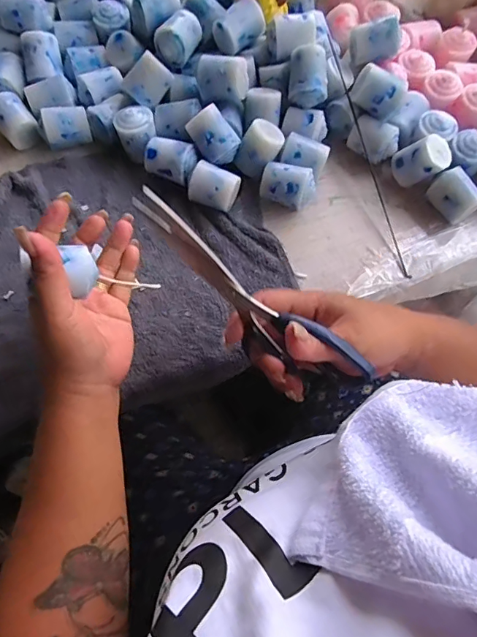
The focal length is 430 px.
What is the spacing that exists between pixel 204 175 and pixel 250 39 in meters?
0.164

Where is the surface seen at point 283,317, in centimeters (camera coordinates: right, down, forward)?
(2.9, 0.0, 27.8)

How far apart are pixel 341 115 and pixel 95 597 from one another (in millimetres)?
471

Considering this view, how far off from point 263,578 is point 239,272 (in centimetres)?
26.8

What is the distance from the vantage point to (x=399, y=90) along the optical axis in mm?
432

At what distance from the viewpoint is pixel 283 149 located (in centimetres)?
43.0

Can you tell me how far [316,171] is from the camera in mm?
434

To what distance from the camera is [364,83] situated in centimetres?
42.8

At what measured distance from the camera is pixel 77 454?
0.290 metres

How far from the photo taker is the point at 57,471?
0.936 feet

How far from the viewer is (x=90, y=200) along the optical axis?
1.408 feet

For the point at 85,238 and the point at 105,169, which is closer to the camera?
the point at 85,238

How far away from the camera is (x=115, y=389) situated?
323 millimetres

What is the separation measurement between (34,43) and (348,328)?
428mm

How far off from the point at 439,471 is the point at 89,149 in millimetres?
435

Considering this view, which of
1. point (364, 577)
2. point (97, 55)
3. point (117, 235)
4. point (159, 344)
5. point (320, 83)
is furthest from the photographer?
point (97, 55)

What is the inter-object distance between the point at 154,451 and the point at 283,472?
28.1 centimetres

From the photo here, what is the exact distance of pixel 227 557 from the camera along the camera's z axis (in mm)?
220

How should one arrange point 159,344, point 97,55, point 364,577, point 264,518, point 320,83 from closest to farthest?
point 364,577
point 264,518
point 159,344
point 320,83
point 97,55

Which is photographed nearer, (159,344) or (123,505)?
(123,505)

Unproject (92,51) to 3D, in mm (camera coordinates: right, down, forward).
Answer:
(-154, -279, 469)

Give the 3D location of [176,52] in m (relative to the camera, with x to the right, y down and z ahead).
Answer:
(-0.062, -0.263, 0.445)
